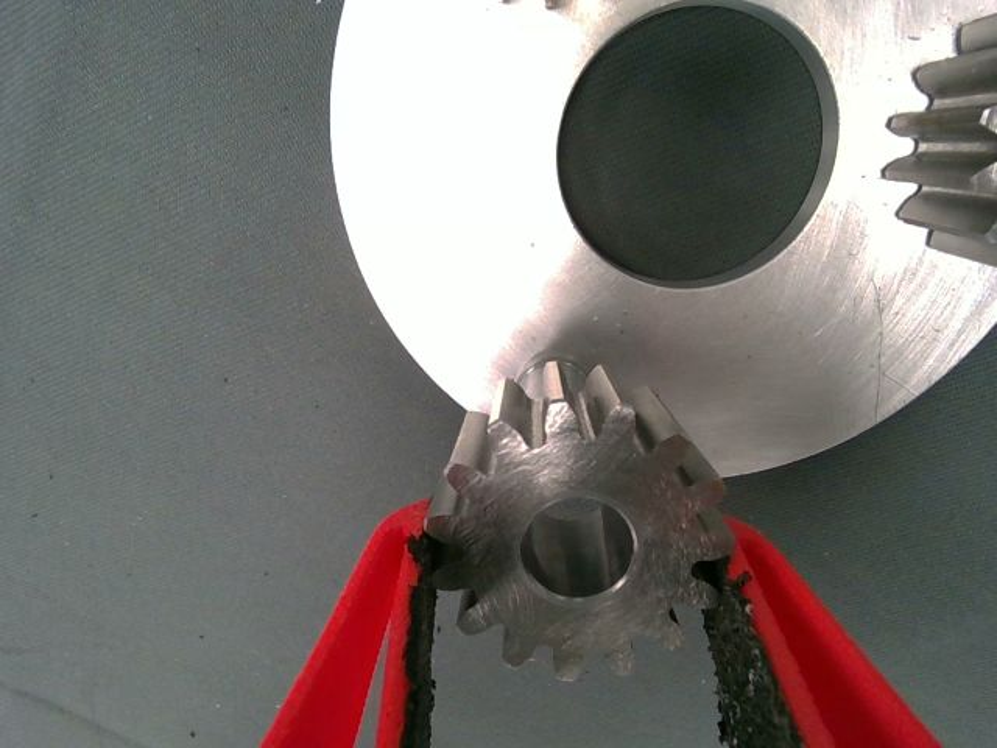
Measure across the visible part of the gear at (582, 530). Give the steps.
Physical span ≈ 4.1 cm
Opposite edges: (532, 656), (638, 391)
Apparent span = √((638 − 532)² + (656 − 391)²) = 285 px
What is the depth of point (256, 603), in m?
0.163
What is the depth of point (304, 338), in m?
0.135
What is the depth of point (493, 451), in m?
0.077
